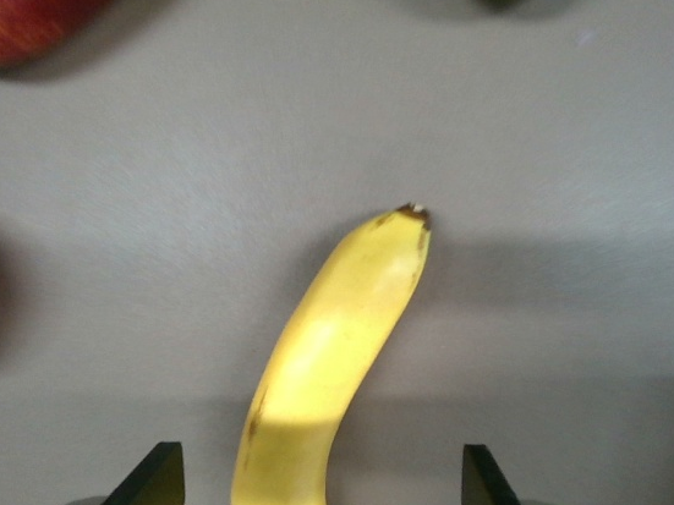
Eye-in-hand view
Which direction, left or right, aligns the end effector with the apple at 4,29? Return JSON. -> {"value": "left"}
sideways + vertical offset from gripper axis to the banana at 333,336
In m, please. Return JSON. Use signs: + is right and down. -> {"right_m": 0.003, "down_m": -0.045}
